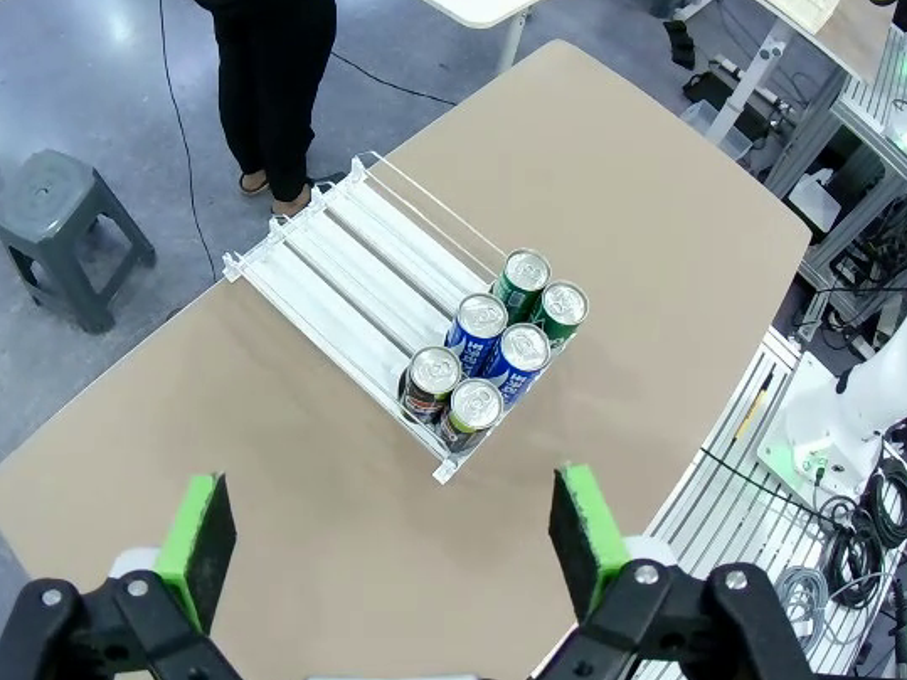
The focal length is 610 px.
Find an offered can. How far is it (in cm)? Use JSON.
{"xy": [478, 325], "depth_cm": 59.9}
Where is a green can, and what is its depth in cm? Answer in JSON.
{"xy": [527, 271], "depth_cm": 63.1}
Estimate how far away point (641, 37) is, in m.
2.551
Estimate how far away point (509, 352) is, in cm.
58.4
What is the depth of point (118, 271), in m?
1.648
